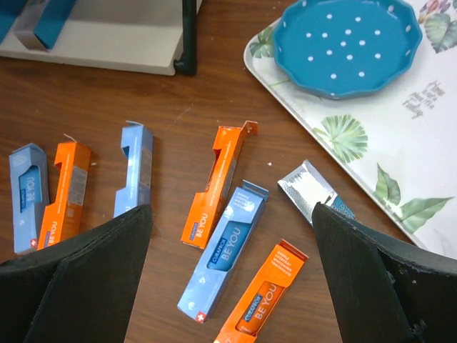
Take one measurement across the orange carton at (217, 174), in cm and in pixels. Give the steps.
Physical size ≈ 15.8 cm
Endpoints: (187, 243), (238, 128)
Apparent size = √((238 − 187)² + (243 − 128)²) = 126 px
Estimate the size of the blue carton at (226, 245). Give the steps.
Physical size ≈ 17.1 cm
Endpoints: (190, 316), (256, 186)
Apparent size = √((256 − 190)² + (316 − 186)²) = 146 px
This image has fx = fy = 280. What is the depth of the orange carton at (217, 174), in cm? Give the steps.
Depth = focal length × physical size ÷ apparent size = 280 × 15.8 ÷ 126 = 35.1 cm
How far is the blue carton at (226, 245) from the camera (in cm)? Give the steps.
Depth = focal length × physical size ÷ apparent size = 280 × 17.1 ÷ 146 = 32.8 cm
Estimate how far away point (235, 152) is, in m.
0.37
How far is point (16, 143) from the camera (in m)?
0.48
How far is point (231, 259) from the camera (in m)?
0.34
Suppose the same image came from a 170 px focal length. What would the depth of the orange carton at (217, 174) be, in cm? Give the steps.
Depth = focal length × physical size ÷ apparent size = 170 × 15.8 ÷ 126 = 21.3 cm
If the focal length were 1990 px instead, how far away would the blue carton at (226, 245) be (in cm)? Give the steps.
Depth = focal length × physical size ÷ apparent size = 1990 × 17.1 ÷ 146 = 233.1 cm
